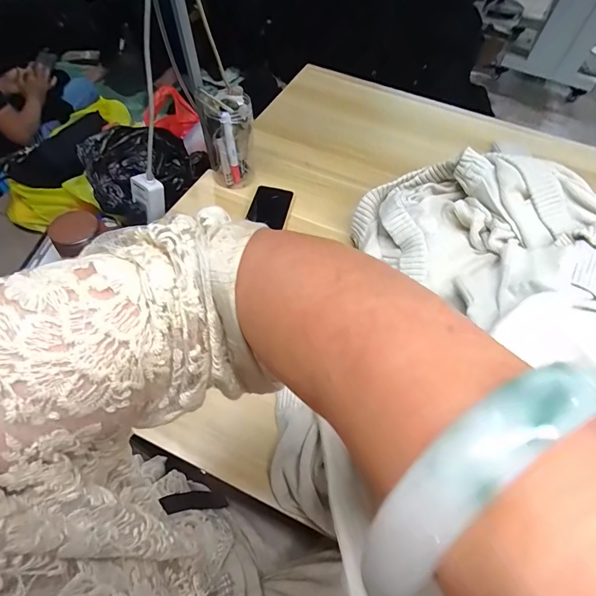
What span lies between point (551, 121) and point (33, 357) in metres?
2.93

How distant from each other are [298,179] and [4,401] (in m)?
0.71

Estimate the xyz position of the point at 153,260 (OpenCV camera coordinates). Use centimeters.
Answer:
(-6.9, -1.8, 17.5)

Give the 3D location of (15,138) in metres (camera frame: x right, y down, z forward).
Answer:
(-0.938, -0.530, 1.224)

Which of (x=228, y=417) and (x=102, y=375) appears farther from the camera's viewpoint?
(x=228, y=417)

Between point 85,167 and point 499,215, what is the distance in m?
0.74

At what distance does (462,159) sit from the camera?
22.15 inches

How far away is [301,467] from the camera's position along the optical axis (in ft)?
1.37

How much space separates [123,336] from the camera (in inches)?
6.32

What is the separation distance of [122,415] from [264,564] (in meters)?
0.45

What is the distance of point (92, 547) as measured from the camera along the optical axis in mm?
186

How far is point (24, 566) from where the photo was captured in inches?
6.21

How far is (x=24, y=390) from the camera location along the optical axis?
147 millimetres

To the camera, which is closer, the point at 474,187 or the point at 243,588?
the point at 243,588

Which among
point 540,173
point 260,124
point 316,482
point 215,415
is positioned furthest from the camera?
point 260,124

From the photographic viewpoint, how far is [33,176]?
0.77 m

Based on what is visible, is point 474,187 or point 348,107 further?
point 348,107

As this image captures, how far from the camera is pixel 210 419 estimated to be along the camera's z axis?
472 millimetres

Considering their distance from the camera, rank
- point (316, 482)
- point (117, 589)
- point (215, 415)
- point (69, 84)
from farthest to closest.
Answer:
point (69, 84) → point (215, 415) → point (316, 482) → point (117, 589)

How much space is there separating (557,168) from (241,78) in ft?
7.77

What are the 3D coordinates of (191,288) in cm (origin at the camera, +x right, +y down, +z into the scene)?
(-5.0, -0.4, 17.4)

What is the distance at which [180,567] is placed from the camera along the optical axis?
287 millimetres

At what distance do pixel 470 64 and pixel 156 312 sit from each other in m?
2.65
